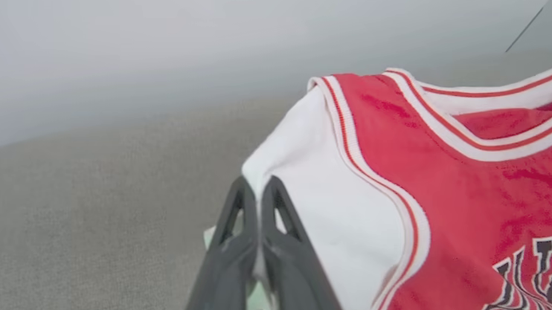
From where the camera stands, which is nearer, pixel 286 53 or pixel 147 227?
pixel 147 227

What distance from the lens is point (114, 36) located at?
45.7 cm

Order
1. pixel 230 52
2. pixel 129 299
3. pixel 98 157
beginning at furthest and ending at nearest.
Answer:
1. pixel 230 52
2. pixel 98 157
3. pixel 129 299

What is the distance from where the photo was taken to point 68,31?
432 mm

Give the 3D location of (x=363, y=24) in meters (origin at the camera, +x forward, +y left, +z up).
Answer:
(0.588, -0.140, 0.210)

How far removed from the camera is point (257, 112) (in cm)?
46.8

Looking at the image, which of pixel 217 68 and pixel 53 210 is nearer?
pixel 53 210

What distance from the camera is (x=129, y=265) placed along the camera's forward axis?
0.357 meters

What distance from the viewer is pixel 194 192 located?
0.401 m

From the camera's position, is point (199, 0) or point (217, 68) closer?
point (199, 0)

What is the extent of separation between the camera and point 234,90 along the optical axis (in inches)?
24.19

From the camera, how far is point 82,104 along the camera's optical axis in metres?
0.532

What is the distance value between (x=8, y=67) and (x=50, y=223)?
0.723ft

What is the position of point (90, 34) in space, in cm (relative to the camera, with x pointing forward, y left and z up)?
(44.4, 23.2, 15.1)

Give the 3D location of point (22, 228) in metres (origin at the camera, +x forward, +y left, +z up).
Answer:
(0.375, 0.272, -0.079)

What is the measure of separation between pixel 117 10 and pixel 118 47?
58mm

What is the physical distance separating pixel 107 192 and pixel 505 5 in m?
0.725

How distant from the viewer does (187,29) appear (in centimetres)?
48.6

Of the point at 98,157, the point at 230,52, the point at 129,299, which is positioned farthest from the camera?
the point at 230,52

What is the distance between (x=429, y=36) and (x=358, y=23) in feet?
0.573

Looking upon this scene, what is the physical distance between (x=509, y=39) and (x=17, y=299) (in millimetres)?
926

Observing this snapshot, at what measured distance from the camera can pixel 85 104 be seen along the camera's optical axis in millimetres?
534

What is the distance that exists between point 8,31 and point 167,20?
184mm
